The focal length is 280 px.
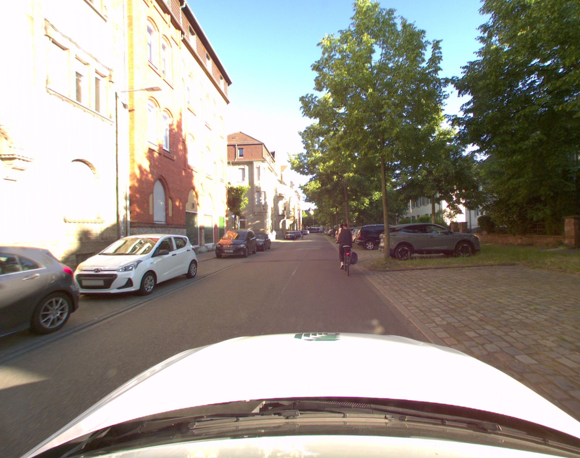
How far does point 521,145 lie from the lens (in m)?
7.75

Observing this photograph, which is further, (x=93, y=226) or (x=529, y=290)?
(x=93, y=226)

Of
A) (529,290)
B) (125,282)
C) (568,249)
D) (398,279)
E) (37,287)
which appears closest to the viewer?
(37,287)

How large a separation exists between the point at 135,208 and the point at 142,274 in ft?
21.2

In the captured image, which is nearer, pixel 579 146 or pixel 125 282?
pixel 125 282

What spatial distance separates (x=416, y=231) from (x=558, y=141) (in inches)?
219

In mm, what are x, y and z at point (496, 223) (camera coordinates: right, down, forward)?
(14627, -349, 18447)

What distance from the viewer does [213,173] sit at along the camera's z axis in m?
22.3

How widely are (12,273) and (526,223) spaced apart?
2074cm

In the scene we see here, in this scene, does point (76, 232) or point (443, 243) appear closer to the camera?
point (76, 232)

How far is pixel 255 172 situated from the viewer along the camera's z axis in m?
41.9

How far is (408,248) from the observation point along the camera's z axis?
11887 millimetres

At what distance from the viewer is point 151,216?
13672 millimetres

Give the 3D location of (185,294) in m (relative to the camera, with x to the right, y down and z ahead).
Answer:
(-2.58, 1.61, 7.19)

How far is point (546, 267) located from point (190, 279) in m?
11.0

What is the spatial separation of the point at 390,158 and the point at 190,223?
60.8 m

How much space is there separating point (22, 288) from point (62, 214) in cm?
625

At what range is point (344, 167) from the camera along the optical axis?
12.2 meters

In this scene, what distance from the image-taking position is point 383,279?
780 cm

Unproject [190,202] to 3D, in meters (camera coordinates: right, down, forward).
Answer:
(-6.28, -1.64, 18.27)

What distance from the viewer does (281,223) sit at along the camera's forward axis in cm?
5811

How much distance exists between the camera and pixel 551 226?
44.1 ft

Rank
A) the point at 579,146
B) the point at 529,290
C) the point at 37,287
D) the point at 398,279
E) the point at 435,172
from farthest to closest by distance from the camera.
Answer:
the point at 435,172 > the point at 579,146 > the point at 398,279 > the point at 529,290 > the point at 37,287
